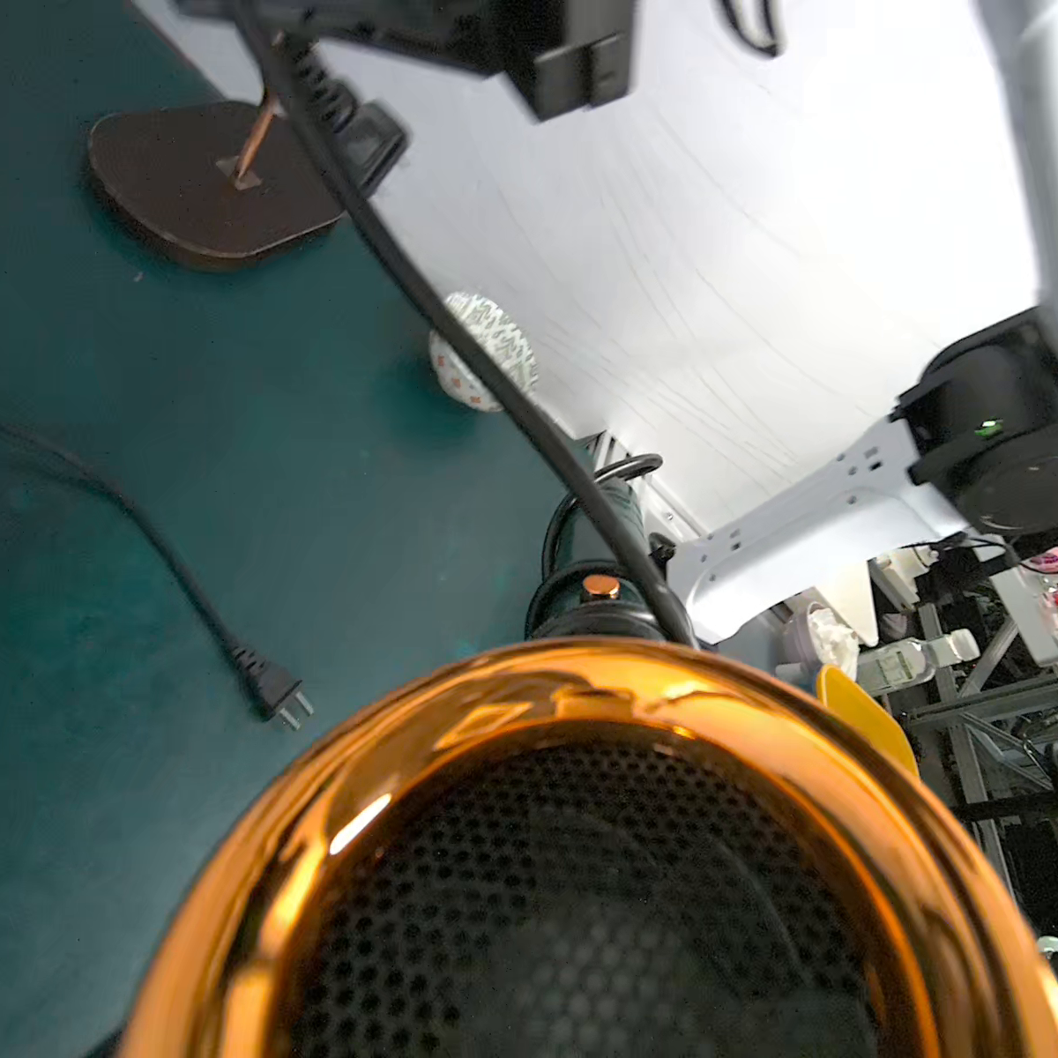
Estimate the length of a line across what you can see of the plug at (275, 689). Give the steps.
True span ≈ 4.9 cm
Opposite edges: (257, 652), (294, 729)
Apparent span = sqrt((294 - 257)^2 + (729 - 652)^2) = 85 px
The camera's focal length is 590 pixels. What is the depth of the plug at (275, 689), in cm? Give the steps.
Depth = focal length * true span / apparent span = 590 * 4.9 / 85 = 34.0 cm
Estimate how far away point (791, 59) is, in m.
0.491
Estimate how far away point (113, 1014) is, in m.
0.263
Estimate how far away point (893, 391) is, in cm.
65.8
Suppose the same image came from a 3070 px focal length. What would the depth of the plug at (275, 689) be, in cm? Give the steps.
Depth = focal length * true span / apparent span = 3070 * 4.9 / 85 = 177.0 cm
